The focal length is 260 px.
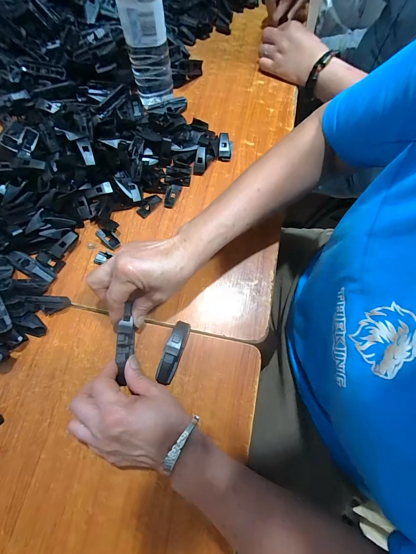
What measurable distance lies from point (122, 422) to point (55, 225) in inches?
10.97

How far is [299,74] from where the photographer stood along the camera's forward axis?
19.21 inches

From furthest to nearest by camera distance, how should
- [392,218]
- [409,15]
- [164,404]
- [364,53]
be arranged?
[364,53] > [409,15] > [164,404] > [392,218]

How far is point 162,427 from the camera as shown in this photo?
0.828 ft

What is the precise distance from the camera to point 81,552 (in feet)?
0.883

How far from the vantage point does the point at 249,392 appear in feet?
1.033

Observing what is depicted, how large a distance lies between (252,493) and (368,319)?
0.191m

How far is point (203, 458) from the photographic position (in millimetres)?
248

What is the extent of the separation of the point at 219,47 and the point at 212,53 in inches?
1.08

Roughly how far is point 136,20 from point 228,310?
16.35 inches

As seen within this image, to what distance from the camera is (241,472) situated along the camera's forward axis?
254mm

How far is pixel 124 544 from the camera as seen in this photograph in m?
0.272

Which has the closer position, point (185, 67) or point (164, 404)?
point (164, 404)

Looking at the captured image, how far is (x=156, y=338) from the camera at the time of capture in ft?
1.113

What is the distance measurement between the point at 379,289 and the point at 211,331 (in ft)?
0.638

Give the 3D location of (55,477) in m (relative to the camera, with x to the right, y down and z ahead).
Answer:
(-0.171, 0.225, 0.293)

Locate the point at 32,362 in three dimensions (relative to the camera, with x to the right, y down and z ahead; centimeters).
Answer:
(-22.3, 10.8, 33.2)

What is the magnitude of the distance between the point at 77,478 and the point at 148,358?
148mm

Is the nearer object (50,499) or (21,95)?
(50,499)

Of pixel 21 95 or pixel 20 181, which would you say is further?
pixel 21 95

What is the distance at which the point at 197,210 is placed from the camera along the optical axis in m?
0.411

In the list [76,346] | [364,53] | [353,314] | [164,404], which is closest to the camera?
[353,314]

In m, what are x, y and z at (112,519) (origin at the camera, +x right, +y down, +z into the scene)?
(-0.102, 0.260, 0.279)
